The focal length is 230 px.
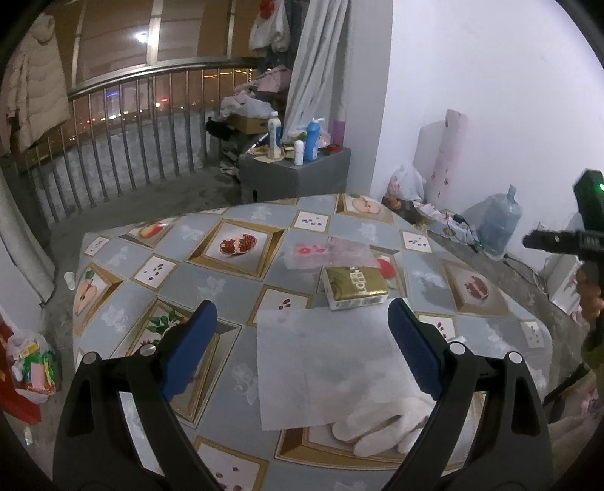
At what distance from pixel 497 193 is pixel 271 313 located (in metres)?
1.676

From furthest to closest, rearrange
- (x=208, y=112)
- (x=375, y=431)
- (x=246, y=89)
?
(x=208, y=112), (x=246, y=89), (x=375, y=431)

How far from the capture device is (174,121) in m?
1.633

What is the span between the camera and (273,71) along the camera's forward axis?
135.7cm

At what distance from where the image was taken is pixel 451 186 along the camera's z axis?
54.06 inches

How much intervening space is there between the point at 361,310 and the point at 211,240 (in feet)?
0.879

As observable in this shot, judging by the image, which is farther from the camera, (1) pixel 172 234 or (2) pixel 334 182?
(2) pixel 334 182

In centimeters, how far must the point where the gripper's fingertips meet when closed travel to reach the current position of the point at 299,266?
17.8

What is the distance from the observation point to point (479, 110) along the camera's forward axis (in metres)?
1.040

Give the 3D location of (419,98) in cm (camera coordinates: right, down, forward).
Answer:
(81.5, -100.2, 126.0)

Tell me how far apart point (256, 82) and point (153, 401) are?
1804mm

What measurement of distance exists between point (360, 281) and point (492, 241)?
57.63 inches

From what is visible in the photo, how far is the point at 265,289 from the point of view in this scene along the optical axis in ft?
0.986

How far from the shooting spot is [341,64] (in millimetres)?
1148

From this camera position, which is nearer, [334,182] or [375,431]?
[375,431]

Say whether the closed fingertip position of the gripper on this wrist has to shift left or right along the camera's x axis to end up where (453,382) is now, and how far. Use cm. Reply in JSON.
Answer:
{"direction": "right", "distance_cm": 4.7}

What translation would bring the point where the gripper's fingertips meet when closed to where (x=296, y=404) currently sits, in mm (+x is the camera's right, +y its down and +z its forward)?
(-7, 121, 50)

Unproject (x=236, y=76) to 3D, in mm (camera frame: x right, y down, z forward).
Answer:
(-636, -1541, 1718)

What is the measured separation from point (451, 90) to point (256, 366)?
1.855m

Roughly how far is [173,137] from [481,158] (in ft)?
8.152

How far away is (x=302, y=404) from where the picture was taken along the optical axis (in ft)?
0.591

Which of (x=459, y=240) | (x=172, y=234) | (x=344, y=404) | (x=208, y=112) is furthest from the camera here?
(x=208, y=112)

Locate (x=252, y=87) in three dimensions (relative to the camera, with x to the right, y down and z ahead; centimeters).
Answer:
(-36.4, -108.3, 135.8)

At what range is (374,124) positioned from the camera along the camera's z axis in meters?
1.194

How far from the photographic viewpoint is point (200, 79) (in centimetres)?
154.0

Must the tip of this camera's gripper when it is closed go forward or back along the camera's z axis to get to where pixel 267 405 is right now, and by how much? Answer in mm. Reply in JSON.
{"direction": "forward", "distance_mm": 46}

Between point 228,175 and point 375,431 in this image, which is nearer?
point 375,431
